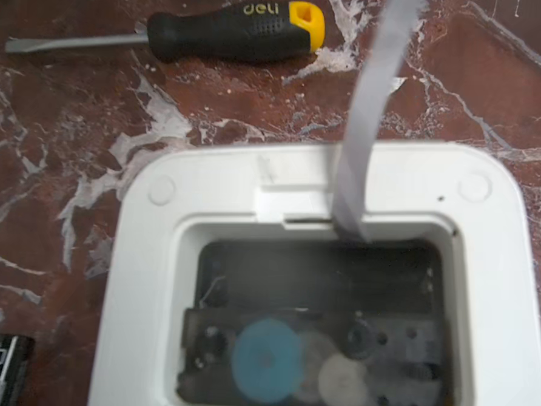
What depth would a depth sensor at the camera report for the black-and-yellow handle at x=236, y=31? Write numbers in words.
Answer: Twenty-one centimetres.
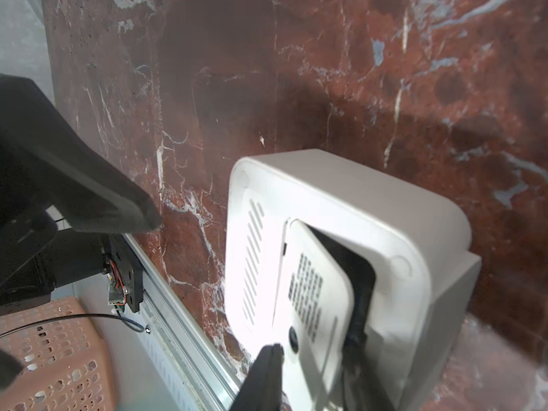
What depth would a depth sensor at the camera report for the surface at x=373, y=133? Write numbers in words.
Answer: Eleven centimetres.
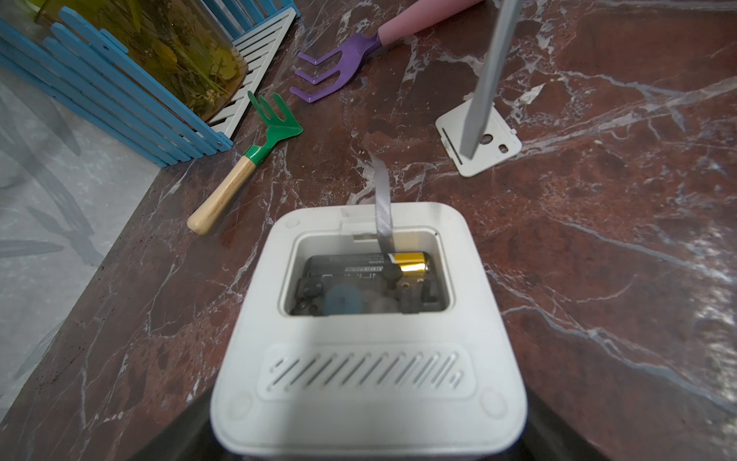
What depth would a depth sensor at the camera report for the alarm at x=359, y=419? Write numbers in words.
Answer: Six centimetres.
